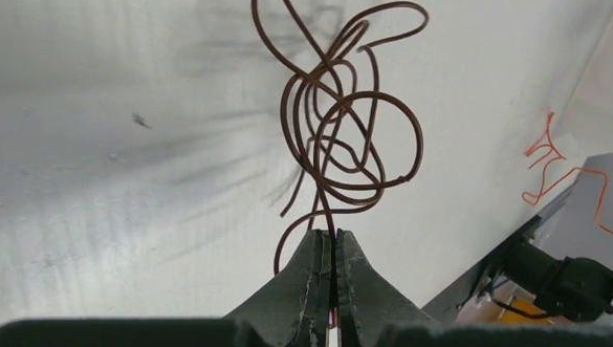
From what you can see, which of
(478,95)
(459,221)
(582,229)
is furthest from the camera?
(582,229)

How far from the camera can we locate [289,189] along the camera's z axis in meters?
0.20

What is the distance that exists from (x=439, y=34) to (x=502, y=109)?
0.15 m

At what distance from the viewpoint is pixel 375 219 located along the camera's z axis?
0.919ft

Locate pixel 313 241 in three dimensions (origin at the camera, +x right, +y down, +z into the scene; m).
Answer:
(0.002, 0.019, 0.128)

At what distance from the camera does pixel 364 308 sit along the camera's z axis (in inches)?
3.20

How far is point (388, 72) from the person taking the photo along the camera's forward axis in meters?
0.21

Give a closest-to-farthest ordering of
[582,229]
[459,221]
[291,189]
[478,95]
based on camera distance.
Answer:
[291,189]
[478,95]
[459,221]
[582,229]

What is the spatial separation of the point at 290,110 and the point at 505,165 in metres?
0.31

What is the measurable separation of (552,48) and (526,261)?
0.37 metres

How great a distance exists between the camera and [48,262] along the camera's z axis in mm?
141

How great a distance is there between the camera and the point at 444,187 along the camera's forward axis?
0.34m

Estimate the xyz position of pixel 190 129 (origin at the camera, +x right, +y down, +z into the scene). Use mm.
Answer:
(-38, -14, 152)

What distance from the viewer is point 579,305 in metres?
0.56

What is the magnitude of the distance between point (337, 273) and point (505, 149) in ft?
1.14

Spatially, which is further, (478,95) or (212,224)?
(478,95)

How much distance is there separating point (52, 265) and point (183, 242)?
4.6cm

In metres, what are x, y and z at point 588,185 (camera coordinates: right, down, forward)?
(0.549, 0.022, 0.842)

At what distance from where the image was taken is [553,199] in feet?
2.41

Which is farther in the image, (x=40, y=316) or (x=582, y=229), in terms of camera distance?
(x=582, y=229)

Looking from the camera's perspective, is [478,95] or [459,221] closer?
[478,95]

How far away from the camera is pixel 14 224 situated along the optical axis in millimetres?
128

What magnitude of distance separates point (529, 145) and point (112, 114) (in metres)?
0.43
